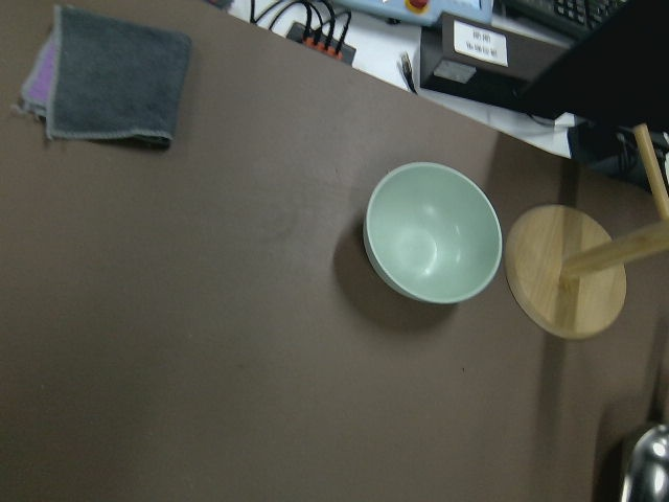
The spot at (x=333, y=75) — depth, in cm?
Answer:
50.0 centimeters, roughly.
Measured from the camera, is the spot at (x=62, y=344) farther than the spot at (x=642, y=472)? True or false?
Answer:
false
Give an estimate of the distance between the spot at (x=62, y=344) and the spot at (x=376, y=227). Report lengths in cm.
Answer:
Best guess: 27.9 centimeters.
What is the direct line distance between the spot at (x=206, y=54) and the spot at (x=642, y=472), in cm?
Answer:
Estimated: 56.9 centimeters.
The spot at (x=303, y=258) to the spot at (x=303, y=273), how far, in cm?
Answer:
Close to 1.4 centimeters.
please estimate depth for the spot at (x=376, y=227)
Report lengths in cm.
Answer:
45.4 centimeters.
